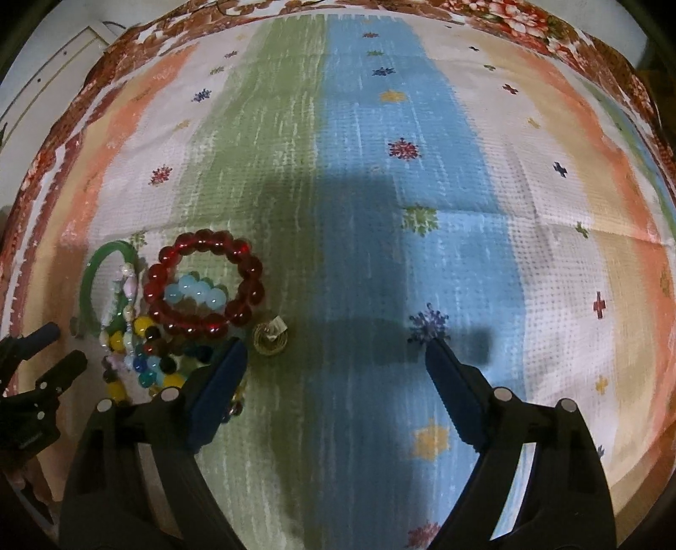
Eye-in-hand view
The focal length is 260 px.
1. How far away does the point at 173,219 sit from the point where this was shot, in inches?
Roughly 6.0in.
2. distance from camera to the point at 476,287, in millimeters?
Its depth is about 126mm.
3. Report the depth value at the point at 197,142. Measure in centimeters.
The camera is 17.5cm from the point at 197,142.
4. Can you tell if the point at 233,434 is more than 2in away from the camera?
yes
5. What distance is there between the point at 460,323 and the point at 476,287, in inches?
Around 0.9in, point to point.
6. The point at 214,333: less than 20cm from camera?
yes
